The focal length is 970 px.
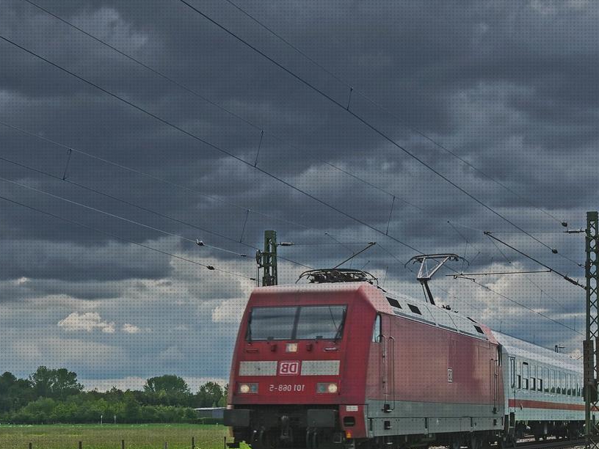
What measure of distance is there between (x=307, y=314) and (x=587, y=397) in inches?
516

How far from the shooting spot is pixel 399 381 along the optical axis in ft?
77.5

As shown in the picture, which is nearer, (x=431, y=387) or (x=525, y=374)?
(x=431, y=387)

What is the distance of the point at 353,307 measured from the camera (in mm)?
22074

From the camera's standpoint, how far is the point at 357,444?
22564 mm

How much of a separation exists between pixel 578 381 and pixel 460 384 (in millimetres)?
27939

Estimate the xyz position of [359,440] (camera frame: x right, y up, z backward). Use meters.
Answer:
(1.39, -5.03, -22.48)

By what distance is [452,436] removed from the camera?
99.9 feet

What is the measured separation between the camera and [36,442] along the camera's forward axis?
60.4 m

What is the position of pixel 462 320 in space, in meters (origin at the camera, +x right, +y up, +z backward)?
(5.14, -3.05, -30.66)

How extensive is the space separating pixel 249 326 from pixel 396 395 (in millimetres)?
3935

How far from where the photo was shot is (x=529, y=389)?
40948 millimetres

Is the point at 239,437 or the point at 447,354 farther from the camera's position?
the point at 447,354

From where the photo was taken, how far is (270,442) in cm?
2238

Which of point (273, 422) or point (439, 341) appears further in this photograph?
point (439, 341)

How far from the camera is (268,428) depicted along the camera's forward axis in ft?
72.0

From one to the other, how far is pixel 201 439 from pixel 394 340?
3932 cm

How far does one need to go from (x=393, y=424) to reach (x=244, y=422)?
376 centimetres

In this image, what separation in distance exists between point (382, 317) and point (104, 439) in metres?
47.3

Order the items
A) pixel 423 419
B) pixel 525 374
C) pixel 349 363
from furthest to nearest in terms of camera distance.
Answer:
pixel 525 374 → pixel 423 419 → pixel 349 363

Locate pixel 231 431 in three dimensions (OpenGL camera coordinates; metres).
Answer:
(-1.63, -4.97, -23.19)

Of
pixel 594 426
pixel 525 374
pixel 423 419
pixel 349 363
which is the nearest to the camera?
pixel 349 363

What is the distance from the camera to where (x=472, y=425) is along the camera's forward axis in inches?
1196
